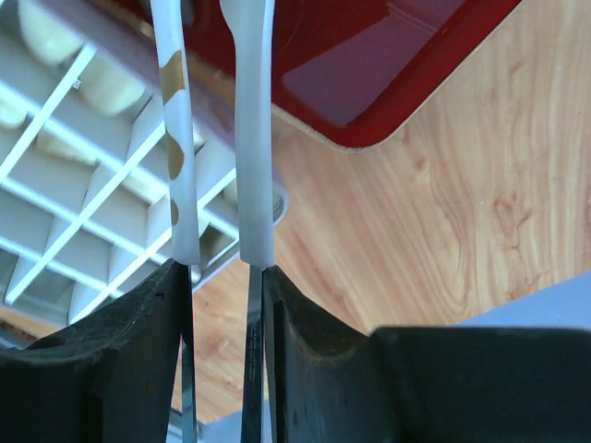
Operator: Which way to the red tray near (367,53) from the tool tip, left or right?
Robot: I'm going with right.
Operator: remaining TCP advance to the red tray? Roughly is fine.
Robot: Estimated 0.15 m.
